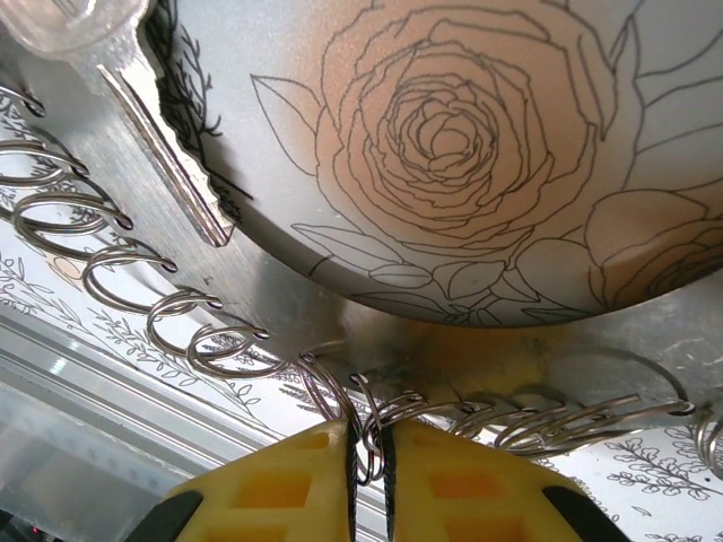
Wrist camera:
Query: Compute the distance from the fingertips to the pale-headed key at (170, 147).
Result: 2.7 inches
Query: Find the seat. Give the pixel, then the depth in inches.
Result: not in view
